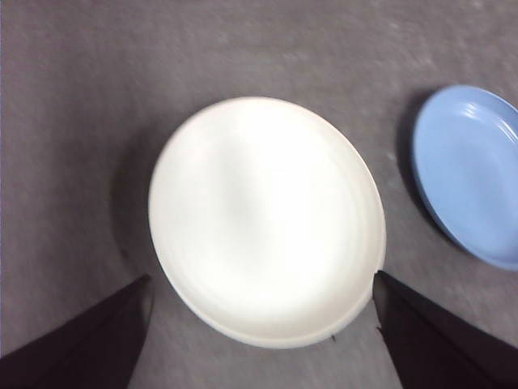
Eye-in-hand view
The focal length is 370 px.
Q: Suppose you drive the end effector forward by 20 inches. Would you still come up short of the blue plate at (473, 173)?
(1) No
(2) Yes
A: 1
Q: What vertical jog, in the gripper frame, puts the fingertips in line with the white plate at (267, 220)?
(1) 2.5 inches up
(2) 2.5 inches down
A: 2
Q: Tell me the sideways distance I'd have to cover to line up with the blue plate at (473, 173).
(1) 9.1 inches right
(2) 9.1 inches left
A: 1
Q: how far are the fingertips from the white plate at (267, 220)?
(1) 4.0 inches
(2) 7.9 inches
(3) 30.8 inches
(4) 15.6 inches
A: 2
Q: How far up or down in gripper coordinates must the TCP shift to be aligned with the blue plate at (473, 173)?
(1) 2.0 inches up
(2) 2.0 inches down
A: 2
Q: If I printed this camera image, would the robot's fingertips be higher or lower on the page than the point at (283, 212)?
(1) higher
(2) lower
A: 2
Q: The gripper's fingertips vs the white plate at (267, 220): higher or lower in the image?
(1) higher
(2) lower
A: 2
